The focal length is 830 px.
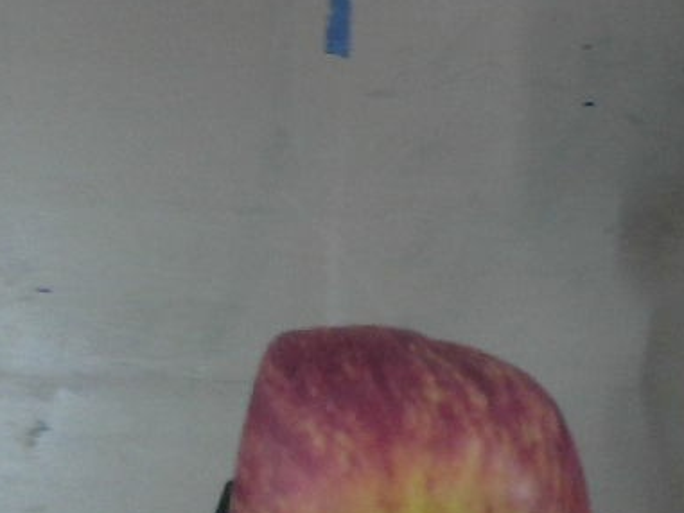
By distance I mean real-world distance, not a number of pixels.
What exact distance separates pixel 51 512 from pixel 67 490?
1.2cm

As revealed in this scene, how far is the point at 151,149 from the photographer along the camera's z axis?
33.7 centimetres

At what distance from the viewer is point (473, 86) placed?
344mm

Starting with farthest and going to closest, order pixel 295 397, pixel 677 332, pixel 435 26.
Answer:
1. pixel 677 332
2. pixel 435 26
3. pixel 295 397

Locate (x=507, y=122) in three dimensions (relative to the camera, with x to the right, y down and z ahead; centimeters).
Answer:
(6.9, -5.6, 34.7)

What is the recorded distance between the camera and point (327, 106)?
0.340 m

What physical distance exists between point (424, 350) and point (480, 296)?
22.3cm

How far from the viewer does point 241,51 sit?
1.096 feet

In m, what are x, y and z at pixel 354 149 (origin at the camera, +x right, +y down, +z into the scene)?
(0.005, -0.045, 0.344)

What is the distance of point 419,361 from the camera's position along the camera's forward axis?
0.135 metres

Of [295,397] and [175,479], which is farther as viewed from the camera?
[175,479]

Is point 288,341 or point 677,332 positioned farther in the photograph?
point 677,332

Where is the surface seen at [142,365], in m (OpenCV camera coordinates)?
(-0.084, 0.045, 0.351)

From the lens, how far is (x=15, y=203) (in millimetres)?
336

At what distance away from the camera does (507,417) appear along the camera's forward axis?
0.127m

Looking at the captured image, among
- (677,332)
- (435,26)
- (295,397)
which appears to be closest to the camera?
(295,397)

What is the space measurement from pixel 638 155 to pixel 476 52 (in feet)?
0.271

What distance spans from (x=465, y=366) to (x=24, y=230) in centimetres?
25.3

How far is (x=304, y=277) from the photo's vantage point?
13.81 inches

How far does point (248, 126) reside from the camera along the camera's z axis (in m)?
0.339

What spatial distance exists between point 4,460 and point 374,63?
0.227 meters

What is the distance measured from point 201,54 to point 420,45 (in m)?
0.090
